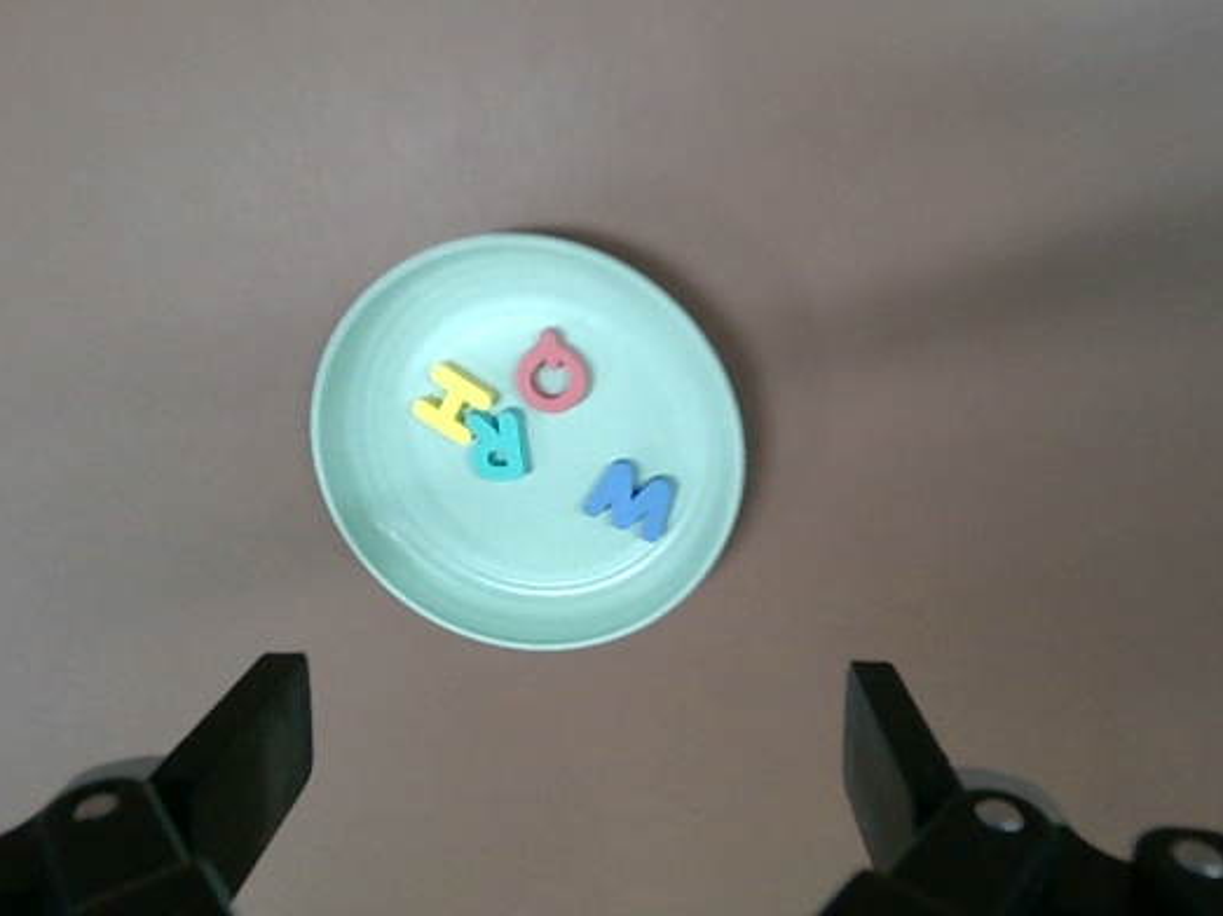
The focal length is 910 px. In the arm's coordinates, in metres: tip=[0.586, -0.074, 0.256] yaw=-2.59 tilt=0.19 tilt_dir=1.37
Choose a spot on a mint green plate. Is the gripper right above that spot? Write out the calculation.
Mint green plate: at (643, 343)
Going straight down, the gripper lands at: (689, 375)
Gap right in the picture ≈ -0.021 m
Gap up in the picture ≈ 0.014 m
Picture right, in the arm's axes = (cos(yaw), sin(yaw)) = (cos(-2.59), sin(-2.59)) = (-0.852, -0.524)
Picture up, in the arm's axes = (-sin(yaw), cos(yaw)) = (0.524, -0.852)
Move = gap right · picture right + gap up · picture up = -0.021 · (-0.852, -0.524) + 0.014 · (0.524, -0.852) = (0.025, -0.001) m
Goal = tip + move = (0.586, -0.074) + (0.025, -0.001) = (0.611, -0.075) m
Length of the move = √(0.025² + (-0.001)²) = 0.025 m
Lined up (within 0.02 m)? 0.025 ≥ 0.02, so no
